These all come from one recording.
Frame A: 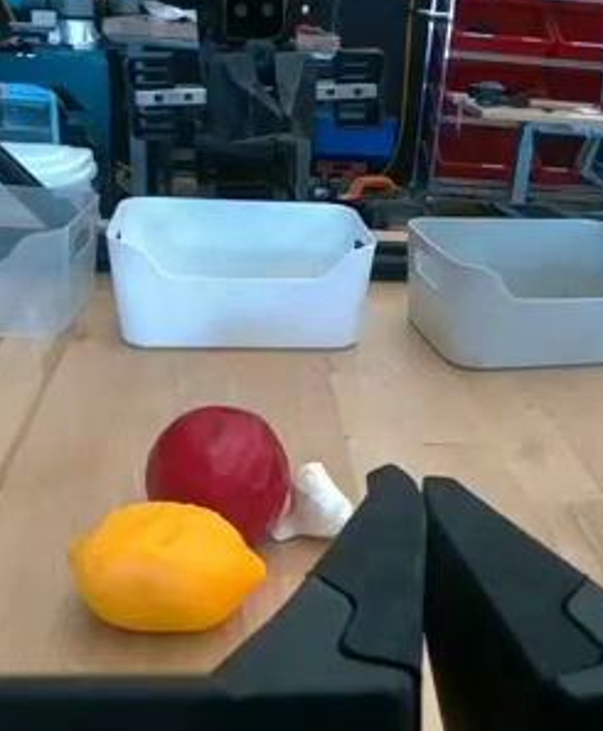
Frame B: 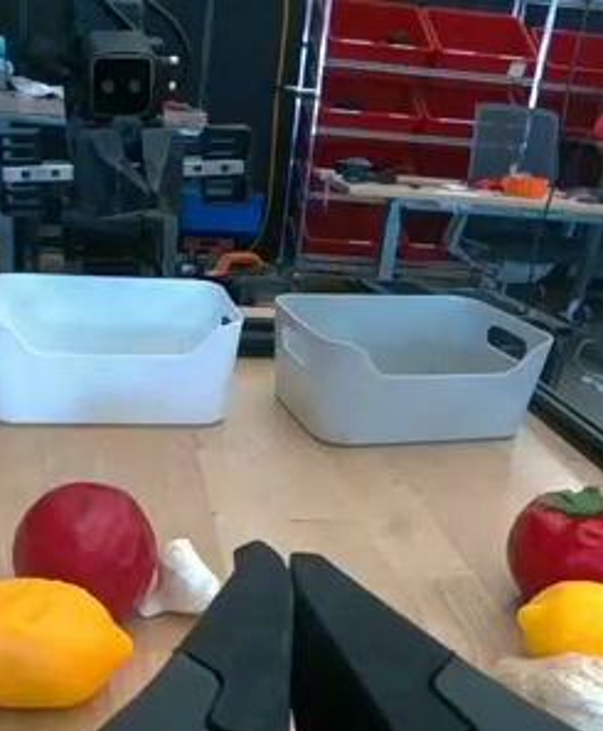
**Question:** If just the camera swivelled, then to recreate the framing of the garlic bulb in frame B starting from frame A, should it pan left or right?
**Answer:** Right

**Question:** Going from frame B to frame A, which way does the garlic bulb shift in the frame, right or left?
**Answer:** Right

